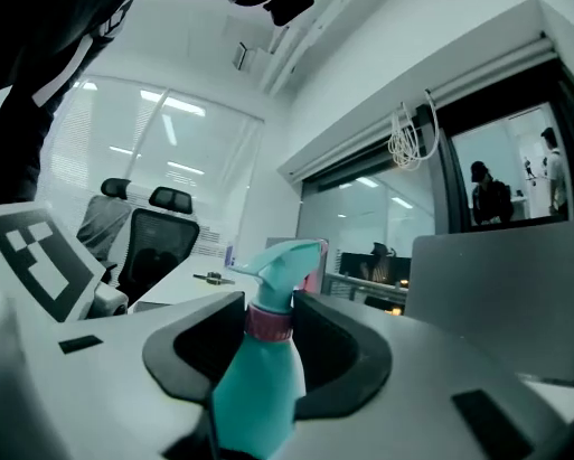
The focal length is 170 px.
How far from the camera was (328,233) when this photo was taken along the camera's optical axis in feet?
5.666

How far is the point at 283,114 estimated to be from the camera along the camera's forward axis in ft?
5.840

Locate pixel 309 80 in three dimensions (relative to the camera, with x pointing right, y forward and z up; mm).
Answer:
(295, 1487, 1669)

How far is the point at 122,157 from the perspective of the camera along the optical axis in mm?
1077

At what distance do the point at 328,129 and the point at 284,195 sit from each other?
887 mm

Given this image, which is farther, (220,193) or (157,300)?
(220,193)

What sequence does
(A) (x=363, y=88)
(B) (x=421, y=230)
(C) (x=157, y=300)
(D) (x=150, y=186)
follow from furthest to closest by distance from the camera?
(D) (x=150, y=186) → (B) (x=421, y=230) → (A) (x=363, y=88) → (C) (x=157, y=300)

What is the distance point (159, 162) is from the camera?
4.152ft

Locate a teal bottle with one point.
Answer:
[259, 393]

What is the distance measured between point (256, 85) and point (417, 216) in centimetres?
220.1

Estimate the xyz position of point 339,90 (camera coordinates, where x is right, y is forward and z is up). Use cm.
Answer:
(39.8, 94.9, 96.9)

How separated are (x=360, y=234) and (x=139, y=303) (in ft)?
4.949

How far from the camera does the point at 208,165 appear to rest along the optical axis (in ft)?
4.877

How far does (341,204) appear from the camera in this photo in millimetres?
1620

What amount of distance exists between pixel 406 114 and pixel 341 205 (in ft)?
3.328

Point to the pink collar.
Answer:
(270, 324)

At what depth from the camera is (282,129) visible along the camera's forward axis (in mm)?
1772

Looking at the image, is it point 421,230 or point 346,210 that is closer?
point 421,230

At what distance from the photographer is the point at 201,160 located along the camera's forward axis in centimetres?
145.4
